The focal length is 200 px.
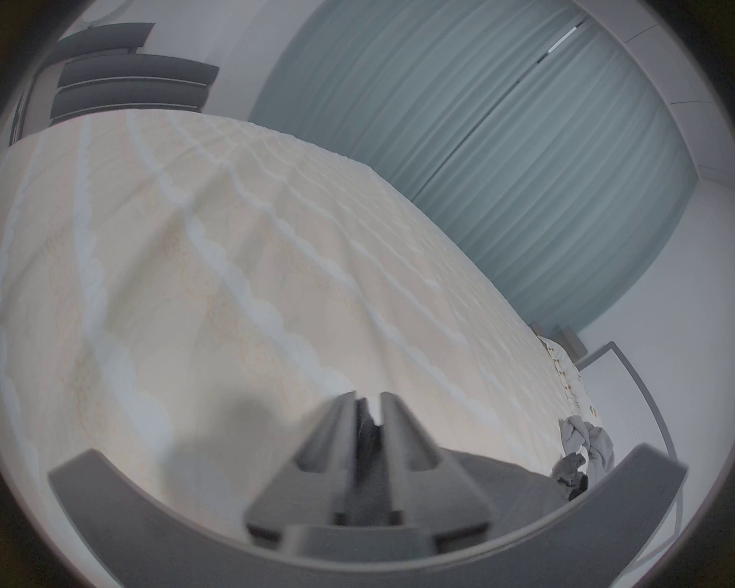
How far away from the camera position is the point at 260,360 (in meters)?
0.088

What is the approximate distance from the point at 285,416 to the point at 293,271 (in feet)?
0.318

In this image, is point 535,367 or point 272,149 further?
point 535,367

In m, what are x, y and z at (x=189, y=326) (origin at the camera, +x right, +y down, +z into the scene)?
(-0.083, 0.015, 0.075)

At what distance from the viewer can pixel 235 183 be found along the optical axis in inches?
6.47

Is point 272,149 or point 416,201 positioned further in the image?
point 416,201

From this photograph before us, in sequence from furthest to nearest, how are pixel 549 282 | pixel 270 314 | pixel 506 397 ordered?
pixel 549 282
pixel 506 397
pixel 270 314

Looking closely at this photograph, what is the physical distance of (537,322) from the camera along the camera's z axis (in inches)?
50.90

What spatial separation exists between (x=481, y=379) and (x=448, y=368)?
7.1 cm

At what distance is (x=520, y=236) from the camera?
1058mm

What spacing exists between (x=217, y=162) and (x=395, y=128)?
4.162 feet

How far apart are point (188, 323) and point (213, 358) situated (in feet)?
0.072

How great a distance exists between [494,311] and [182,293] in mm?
620

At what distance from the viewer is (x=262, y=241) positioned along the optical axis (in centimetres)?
14.0

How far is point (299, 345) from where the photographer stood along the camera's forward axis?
0.352ft

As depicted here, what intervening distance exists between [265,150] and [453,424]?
45.2 centimetres

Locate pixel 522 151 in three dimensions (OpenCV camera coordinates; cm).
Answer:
(92.9, -85.0, 82.0)

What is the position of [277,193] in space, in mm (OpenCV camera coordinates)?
(-100, -115, 200)

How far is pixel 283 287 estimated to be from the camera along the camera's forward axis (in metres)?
0.126

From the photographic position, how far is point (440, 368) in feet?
0.566

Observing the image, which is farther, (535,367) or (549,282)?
(549,282)

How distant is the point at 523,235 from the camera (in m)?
1.047

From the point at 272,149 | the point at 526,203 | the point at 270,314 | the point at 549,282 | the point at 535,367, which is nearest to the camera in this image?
the point at 270,314
